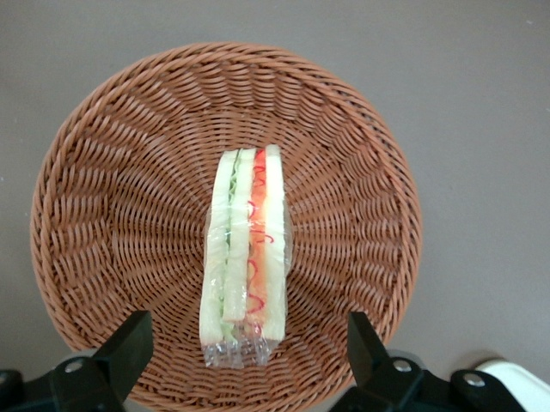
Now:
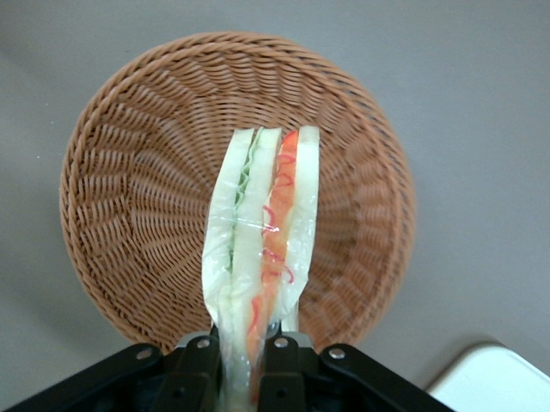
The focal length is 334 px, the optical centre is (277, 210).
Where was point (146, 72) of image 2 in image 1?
[137, 82]
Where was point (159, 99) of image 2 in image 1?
[148, 112]
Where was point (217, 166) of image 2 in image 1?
[210, 184]
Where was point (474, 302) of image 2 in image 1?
[475, 316]
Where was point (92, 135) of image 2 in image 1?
[73, 149]
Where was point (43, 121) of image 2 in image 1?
[10, 139]
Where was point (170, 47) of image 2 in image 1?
[165, 56]
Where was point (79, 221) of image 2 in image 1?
[53, 248]
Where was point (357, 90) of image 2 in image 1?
[358, 100]
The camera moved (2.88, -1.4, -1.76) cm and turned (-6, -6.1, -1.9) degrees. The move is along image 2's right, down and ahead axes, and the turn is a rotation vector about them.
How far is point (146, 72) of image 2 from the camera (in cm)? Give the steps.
Same point in image 1: (137, 82)
Lens distortion: small
Without the rotation = (137, 82) rotated by (6, 6.1, 1.9) degrees = (177, 42)
Disparity in x = 177 - 146 = 31 px
Pixels from centre = 177 - 277 = -100 px
Depth = (focal length * move right - pixels from centre * move ahead) / disparity = (334 * 2.88 - (-100) * (-1.76)) / 31 = (961.92 - 176) / 31 = 785.92 / 31 = 25.4 cm
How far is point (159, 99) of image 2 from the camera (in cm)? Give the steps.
Same point in image 1: (148, 112)
Lens distortion: small
Without the rotation = (148, 112) rotated by (6, 6.1, 1.9) degrees = (187, 73)
Disparity in x = 187 - 159 = 28 px
Pixels from centre = 187 - 277 = -90 px
Depth = (focal length * move right - pixels from centre * move ahead) / disparity = (334 * 2.88 - (-90) * (-1.76)) / 28 = (961.92 - 158.4) / 28 = 803.52 / 28 = 28.7 cm
